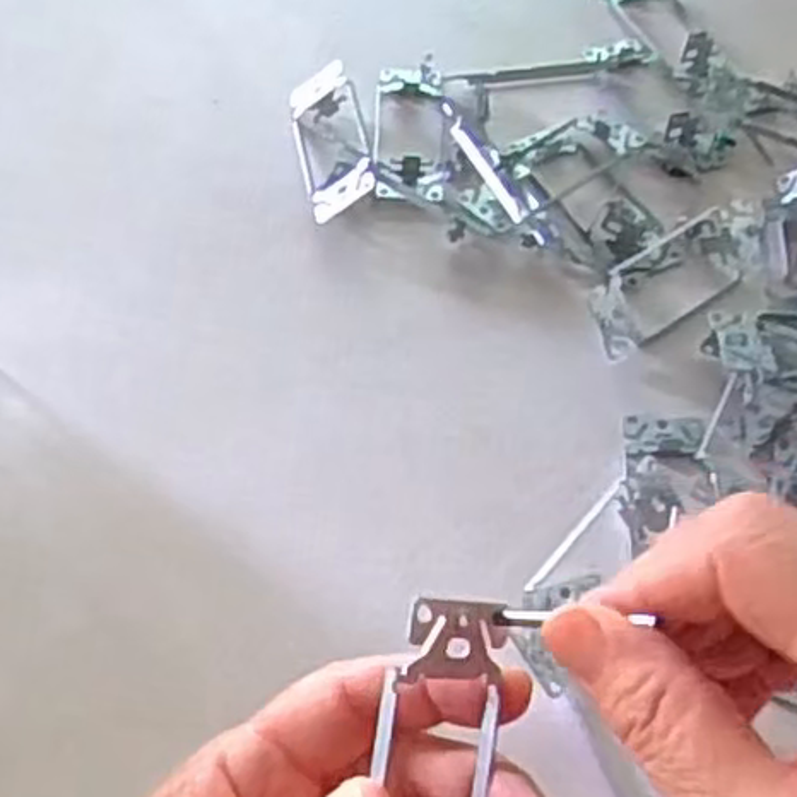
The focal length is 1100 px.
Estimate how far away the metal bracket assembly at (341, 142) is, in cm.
57.0
